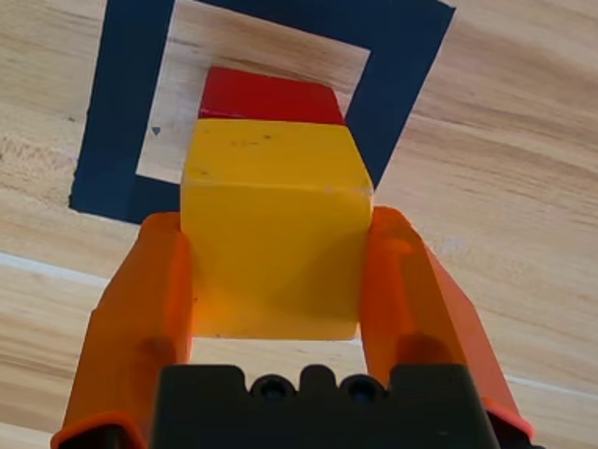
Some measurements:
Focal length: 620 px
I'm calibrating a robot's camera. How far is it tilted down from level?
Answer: 59°
